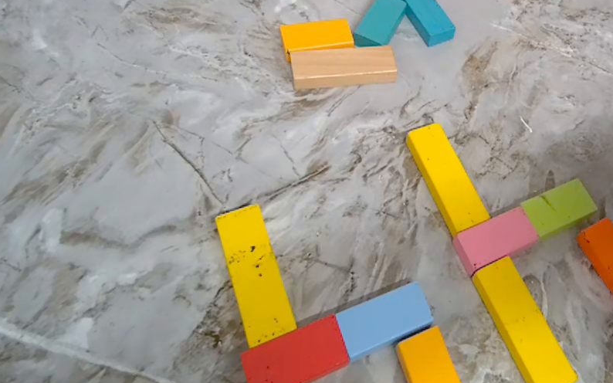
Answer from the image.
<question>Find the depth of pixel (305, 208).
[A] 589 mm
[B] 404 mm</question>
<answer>B</answer>
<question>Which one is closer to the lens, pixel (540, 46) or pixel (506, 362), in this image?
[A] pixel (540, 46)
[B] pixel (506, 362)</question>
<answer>B</answer>
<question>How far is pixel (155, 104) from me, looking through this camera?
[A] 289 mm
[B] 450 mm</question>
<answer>B</answer>
